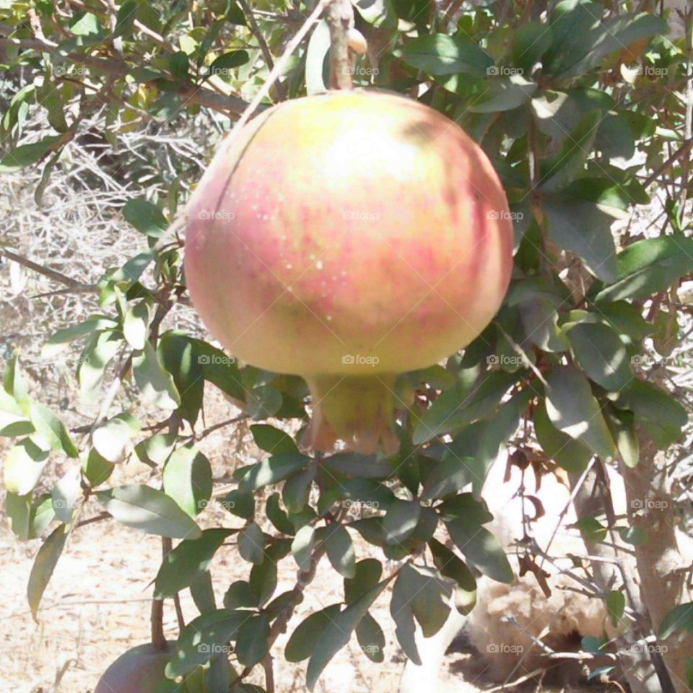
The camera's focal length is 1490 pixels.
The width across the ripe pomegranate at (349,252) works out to 8.6 cm.
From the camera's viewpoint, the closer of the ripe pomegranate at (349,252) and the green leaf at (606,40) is the ripe pomegranate.
